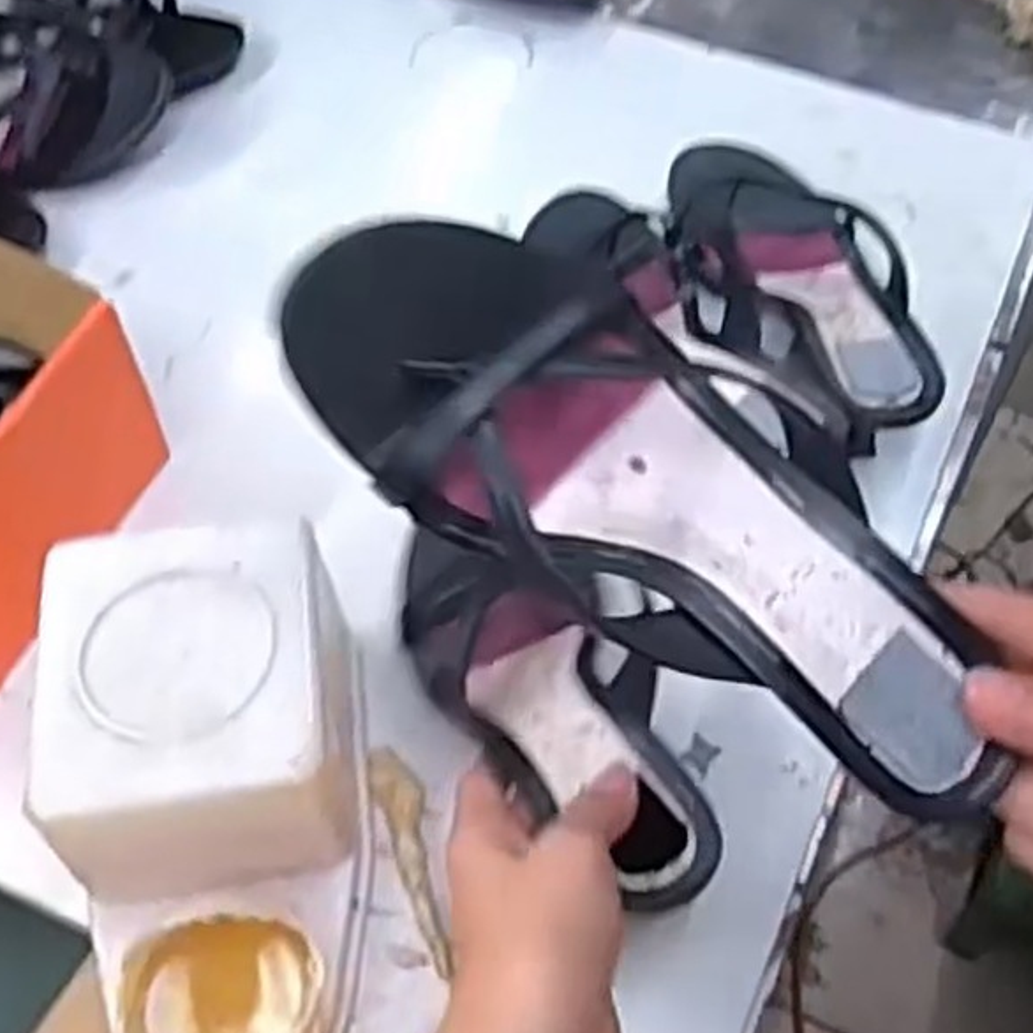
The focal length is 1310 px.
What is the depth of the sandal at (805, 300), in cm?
67.1
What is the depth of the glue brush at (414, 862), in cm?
51.5
